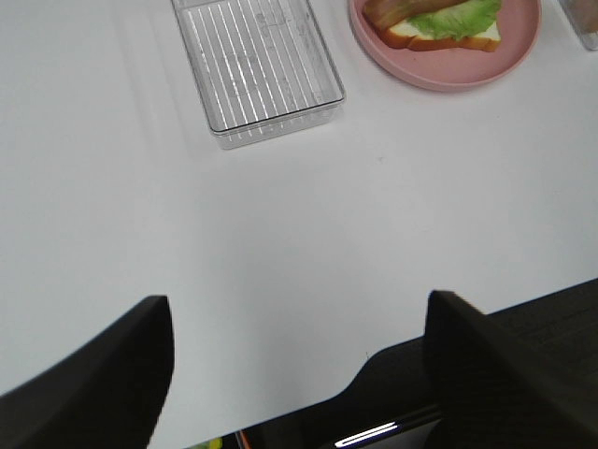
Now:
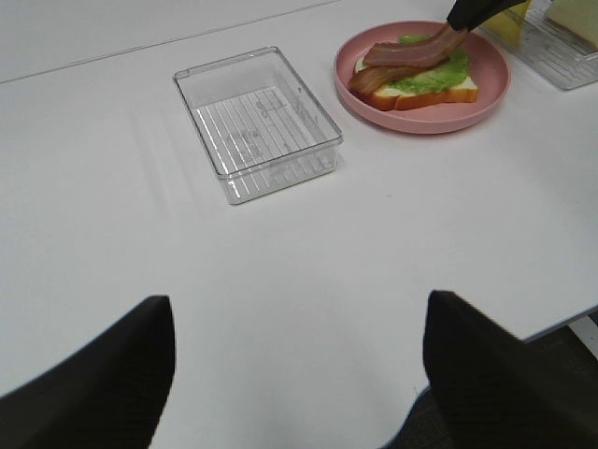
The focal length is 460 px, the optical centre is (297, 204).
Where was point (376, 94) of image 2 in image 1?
[391, 29]
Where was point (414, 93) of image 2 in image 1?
[432, 36]
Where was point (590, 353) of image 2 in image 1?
hidden
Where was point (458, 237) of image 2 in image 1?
[438, 216]
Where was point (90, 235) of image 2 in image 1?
[75, 165]
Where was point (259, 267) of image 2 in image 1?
[245, 226]
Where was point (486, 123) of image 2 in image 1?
[498, 82]
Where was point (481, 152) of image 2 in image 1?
[484, 120]
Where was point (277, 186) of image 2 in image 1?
[271, 135]
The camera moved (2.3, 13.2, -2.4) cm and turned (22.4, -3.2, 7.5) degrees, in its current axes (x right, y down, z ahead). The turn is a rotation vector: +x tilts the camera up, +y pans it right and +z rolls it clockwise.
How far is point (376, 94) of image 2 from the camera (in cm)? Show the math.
In image 1: (391, 29)
Lens distortion: small
With the camera's turn undone = (391, 29) rotated by (-22.4, 3.2, -7.5) degrees = (400, 204)
Disparity in y = 204 - 94 = 110 px
Pixels from centre = 204 - 204 = 0 px
Depth = (focal length × move down - pixels from centre × move ahead) / disparity = (460 × 13.2 - 0 × (-2.4)) / 110 = (6072 - 0) / 110 = 6072 / 110 = 55.2 cm
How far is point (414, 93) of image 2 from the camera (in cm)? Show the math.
In image 1: (432, 36)
Lens distortion: small
With the camera's turn undone = (432, 36) rotated by (-22.4, 3.2, -7.5) degrees = (440, 204)
Disparity in y = 204 - 93 = 111 px
Pixels from centre = 204 - 204 = 0 px
Depth = (focal length × move down - pixels from centre × move ahead) / disparity = (460 × 13.2 - 0 × (-2.4)) / 111 = (6072 - 0) / 111 = 6072 / 111 = 54.7 cm
